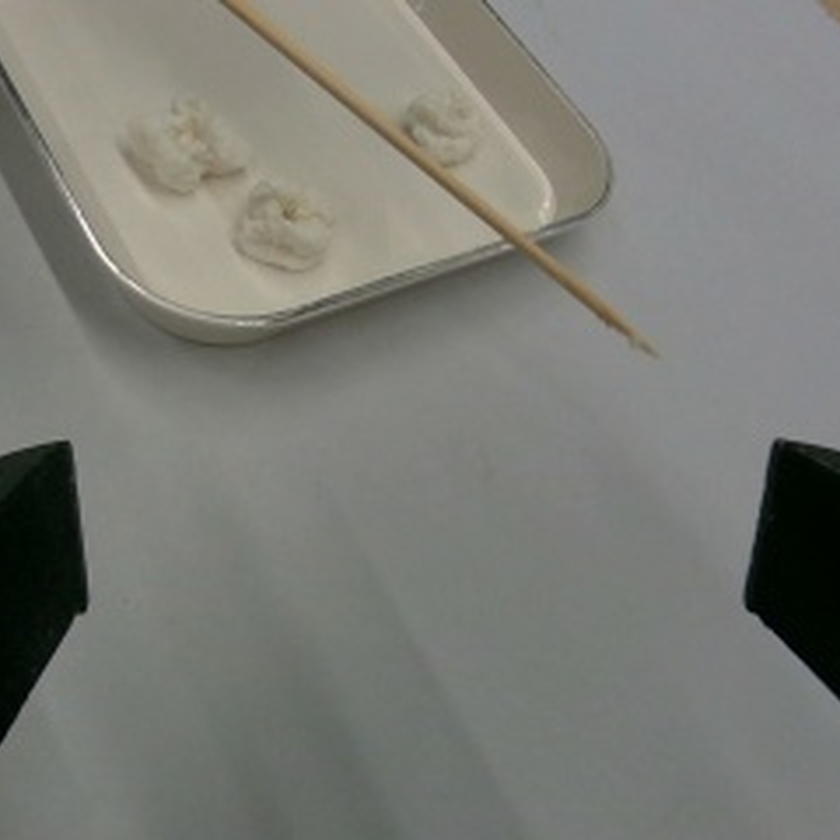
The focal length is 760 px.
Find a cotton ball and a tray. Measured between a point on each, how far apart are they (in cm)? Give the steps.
Cotton ball: at (281, 236), depth ≈ 17.4 cm
Tray: at (64, 64), depth ≈ 19.4 cm
Offset across the image ≈ 7.5 cm
Depth offset = 19.4 - 17.4 = 2.0 cm
Distance = √(offset across the image² + depth offset²) = √(7.5² + 2.0²) = 7.8 cm
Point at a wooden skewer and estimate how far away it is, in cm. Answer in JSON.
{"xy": [509, 229], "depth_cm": 18.9}
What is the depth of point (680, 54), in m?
0.298
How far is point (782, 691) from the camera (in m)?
0.170
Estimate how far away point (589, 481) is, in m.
0.182
